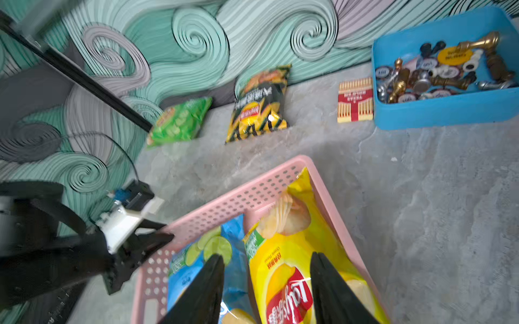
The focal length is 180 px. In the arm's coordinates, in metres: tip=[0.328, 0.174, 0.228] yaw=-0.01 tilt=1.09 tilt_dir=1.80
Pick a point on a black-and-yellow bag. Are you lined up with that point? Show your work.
Black-and-yellow bag: at (258, 109)
Where the gripper would land, going straight down: (330, 279)
Offset right in the picture ~ -0.096 m
Offset up in the picture ~ 0.322 m
Picture right, in the arm's axes = (cos(yaw), sin(yaw)) = (cos(-0.01), sin(-0.01)) = (1.000, -0.010)
Picture up, in the arm's axes = (-sin(yaw), cos(yaw)) = (0.010, 1.000)
Move = offset right * picture right + offset up * picture up = -0.096 * (1.000, -0.010) + 0.322 * (0.010, 1.000) = (-0.093, 0.323) m
New position = tip + move = (0.328, 0.174) + (-0.093, 0.323) = (0.235, 0.497) m
Length of the move = sqrt((-0.093)**2 + 0.323**2) = 0.336 m
Lined up (within 0.02 m)? 0.336 >= 0.02, so no
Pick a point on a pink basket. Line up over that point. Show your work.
Pink basket: at (253, 196)
Where the gripper would land, going straight down: (330, 279)
Offset right in the picture ~ -0.108 m
Offset up in the picture ~ 0.123 m
Picture right, in the arm's axes = (cos(yaw), sin(yaw)) = (cos(-0.01), sin(-0.01)) = (1.000, -0.010)
Picture up, in the arm's axes = (-sin(yaw), cos(yaw)) = (0.010, 1.000)
Move = offset right * picture right + offset up * picture up = -0.108 * (1.000, -0.010) + 0.123 * (0.010, 1.000) = (-0.107, 0.124) m
New position = tip + move = (0.328, 0.174) + (-0.107, 0.124) = (0.221, 0.298) m
Length of the move = sqrt((-0.107)**2 + 0.124**2) = 0.164 m
Lined up before the move (within 0.02 m)? 0.164 >= 0.02, so no
